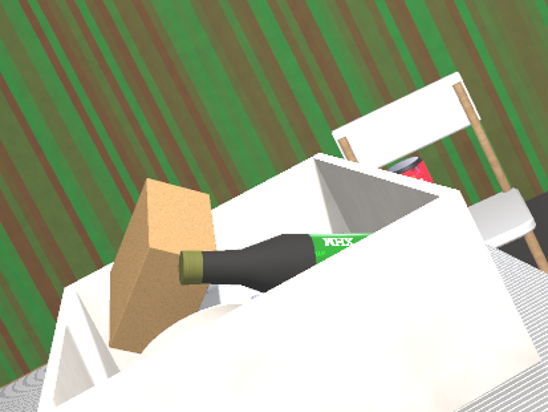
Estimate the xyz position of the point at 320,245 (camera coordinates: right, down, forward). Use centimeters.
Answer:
(4.2, 3.5, 93.8)

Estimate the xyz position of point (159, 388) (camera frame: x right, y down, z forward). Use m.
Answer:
(-0.093, 0.150, 0.868)

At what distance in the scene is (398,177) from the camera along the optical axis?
1.06 metres

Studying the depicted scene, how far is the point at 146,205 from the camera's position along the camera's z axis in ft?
3.77

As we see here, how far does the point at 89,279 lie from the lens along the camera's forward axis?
56.47 inches

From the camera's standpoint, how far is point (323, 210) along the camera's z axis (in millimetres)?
1476

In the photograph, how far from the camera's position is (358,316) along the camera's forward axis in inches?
34.97

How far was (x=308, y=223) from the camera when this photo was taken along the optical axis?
4.838 feet

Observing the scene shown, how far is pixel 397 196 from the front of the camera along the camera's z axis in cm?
107.0

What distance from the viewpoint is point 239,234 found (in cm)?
146.1

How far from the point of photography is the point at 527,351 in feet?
3.01
